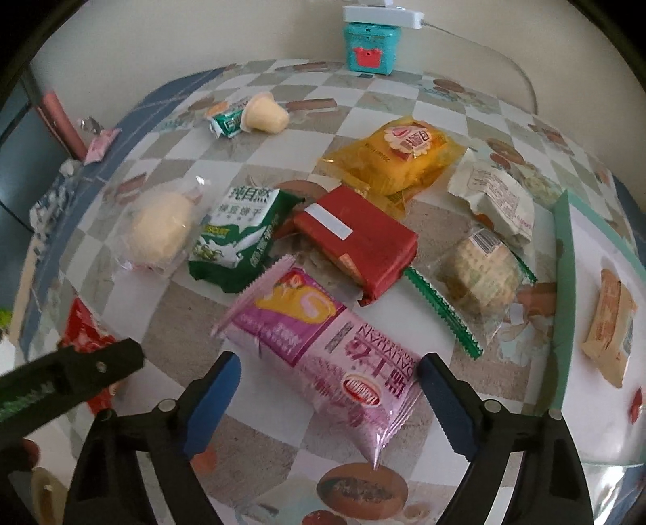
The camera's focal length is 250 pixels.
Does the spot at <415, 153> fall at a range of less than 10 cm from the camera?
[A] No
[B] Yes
[A]

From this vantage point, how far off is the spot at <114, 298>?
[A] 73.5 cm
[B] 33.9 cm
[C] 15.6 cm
[C]

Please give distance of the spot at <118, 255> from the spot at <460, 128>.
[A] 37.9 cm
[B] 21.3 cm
[A]

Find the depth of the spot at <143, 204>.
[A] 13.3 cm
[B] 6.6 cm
[A]

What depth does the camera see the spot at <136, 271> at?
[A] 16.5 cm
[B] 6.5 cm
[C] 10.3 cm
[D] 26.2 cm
[A]

